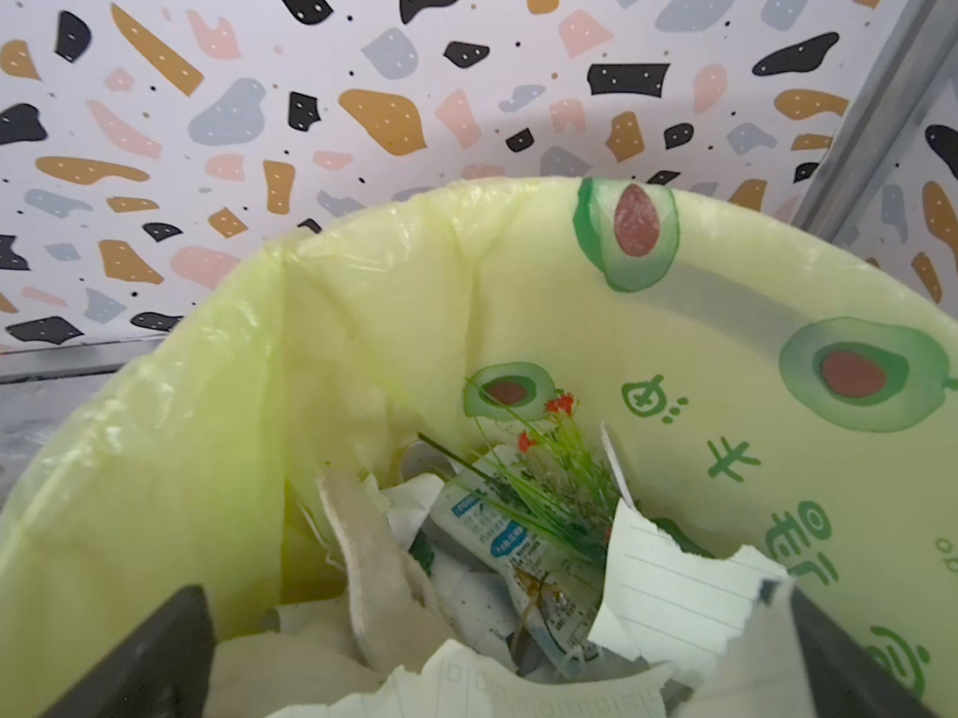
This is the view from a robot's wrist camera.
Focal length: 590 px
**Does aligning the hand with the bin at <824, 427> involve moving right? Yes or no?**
yes

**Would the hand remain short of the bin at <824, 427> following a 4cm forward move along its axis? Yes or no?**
yes

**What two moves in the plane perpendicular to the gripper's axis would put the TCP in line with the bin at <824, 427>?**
right: 10.6cm and down: 3.5cm

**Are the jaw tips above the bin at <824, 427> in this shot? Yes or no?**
no

